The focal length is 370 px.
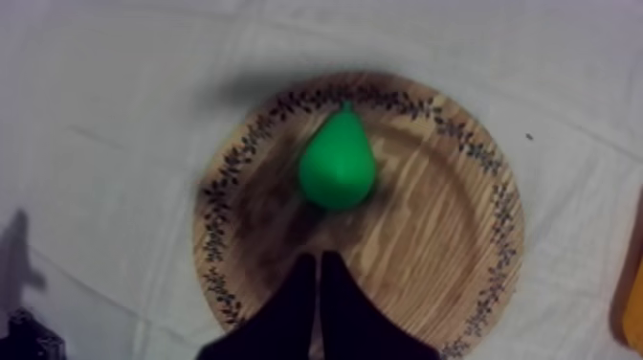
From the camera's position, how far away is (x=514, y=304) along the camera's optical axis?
0.327m

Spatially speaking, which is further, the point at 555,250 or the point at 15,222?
the point at 15,222

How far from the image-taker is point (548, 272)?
32.5cm

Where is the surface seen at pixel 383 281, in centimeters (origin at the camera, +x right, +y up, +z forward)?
(4.7, -9.2, 33.0)

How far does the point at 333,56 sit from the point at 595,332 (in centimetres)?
41.8

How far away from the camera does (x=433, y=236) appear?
0.327 meters

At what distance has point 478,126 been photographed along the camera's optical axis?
31.9cm

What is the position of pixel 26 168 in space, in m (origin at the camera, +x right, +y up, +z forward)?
(-0.384, 0.017, 0.351)

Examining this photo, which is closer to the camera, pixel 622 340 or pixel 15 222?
pixel 622 340

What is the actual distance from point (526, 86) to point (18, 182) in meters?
0.604

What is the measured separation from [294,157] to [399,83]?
0.382ft

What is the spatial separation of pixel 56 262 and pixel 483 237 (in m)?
0.473

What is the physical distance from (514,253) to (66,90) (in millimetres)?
515

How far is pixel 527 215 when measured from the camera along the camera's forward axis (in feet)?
1.070

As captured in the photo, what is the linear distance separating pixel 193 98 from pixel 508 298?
0.360 meters

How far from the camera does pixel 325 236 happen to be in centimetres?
33.4

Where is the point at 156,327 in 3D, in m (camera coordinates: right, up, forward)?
(-0.187, -0.156, 0.343)

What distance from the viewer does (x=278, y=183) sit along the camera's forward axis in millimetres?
337

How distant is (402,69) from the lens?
33.2 cm

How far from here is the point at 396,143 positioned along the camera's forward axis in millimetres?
329
